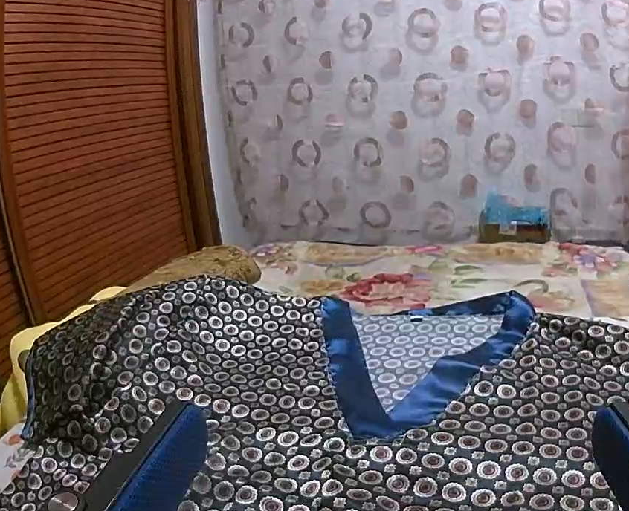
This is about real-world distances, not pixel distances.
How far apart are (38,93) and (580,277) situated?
1.450 m

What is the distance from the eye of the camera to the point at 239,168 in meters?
2.422

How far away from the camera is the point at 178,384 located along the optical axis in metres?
0.412

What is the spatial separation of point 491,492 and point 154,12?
4.830 feet

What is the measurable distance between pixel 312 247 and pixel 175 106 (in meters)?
0.673

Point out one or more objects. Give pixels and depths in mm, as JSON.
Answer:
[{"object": "floral bedspread", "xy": [439, 274], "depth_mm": 1285}]

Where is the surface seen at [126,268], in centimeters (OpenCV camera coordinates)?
(-52.6, 3.1, 121.5)

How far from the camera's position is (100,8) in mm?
1018

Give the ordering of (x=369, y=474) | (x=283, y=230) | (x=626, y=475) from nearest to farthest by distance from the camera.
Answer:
(x=626, y=475), (x=369, y=474), (x=283, y=230)

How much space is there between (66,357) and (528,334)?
456mm

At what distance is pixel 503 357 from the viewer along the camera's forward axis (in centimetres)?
39.9

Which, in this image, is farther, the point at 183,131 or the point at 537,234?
the point at 537,234

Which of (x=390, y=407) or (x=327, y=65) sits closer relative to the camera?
(x=390, y=407)

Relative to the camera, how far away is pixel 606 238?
1.818 meters

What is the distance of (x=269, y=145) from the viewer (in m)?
2.317

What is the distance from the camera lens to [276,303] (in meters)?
0.539

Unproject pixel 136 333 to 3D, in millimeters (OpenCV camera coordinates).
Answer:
(-181, 75, 439)

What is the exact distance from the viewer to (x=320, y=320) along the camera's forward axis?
1.679ft
